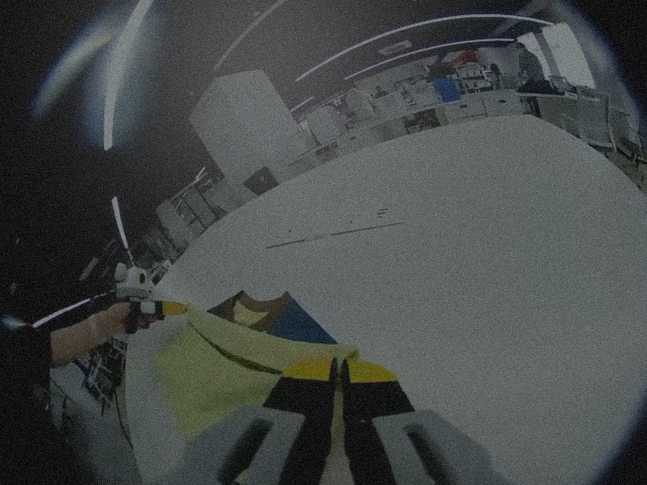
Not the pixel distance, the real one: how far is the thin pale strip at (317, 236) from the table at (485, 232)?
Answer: Roughly 26.3 centimeters in a straight line.
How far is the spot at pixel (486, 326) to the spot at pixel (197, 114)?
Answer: About 371.3 centimeters apart.
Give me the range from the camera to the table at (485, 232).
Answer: Maybe 18.5 centimeters.
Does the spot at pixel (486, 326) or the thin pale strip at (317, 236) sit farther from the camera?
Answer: Probably the thin pale strip at (317, 236).
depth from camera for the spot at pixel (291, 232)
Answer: Maybe 44.1 centimeters.
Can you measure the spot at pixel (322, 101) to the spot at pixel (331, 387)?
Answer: They're about 633.1 centimeters apart.
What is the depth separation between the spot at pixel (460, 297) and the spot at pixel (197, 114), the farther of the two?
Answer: Roughly 202.1 centimeters.
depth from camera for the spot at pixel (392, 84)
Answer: The depth is 435.2 centimeters.
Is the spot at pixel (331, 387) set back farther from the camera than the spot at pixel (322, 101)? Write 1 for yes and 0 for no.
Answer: 0
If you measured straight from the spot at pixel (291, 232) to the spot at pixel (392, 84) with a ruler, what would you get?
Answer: That's roughly 638.6 centimeters.
